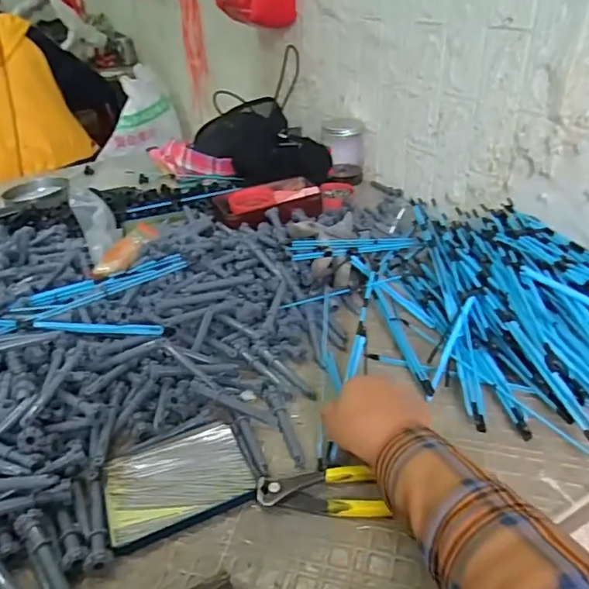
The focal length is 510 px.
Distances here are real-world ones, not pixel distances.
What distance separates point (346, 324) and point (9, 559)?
424mm

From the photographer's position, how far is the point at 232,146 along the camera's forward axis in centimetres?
118.4

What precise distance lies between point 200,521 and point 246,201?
0.55 m

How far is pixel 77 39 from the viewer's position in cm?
228.2

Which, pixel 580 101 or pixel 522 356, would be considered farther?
pixel 580 101

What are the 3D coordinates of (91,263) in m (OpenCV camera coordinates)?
(-0.297, -0.046, 0.744)

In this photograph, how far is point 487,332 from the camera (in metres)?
0.55

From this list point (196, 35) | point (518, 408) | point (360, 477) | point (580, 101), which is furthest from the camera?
point (196, 35)

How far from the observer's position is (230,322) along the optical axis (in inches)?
24.52

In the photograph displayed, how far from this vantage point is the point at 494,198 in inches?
30.33

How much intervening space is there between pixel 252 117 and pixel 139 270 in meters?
0.67

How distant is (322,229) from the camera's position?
76.6 centimetres

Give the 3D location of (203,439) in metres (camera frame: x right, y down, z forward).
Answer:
(-0.089, 0.142, 0.496)

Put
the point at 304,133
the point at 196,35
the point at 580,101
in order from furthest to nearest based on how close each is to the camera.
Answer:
the point at 196,35, the point at 304,133, the point at 580,101

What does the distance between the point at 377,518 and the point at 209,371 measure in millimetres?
233

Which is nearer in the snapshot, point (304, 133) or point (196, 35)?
point (304, 133)

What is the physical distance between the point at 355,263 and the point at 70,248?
41.8 centimetres

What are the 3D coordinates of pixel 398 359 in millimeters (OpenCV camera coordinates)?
(122, 76, 594)

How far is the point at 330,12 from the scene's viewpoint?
985 millimetres

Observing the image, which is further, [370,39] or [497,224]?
[370,39]

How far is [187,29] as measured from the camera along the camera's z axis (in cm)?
161.9

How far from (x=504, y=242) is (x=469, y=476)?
0.37 m

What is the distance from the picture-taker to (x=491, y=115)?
0.73 meters
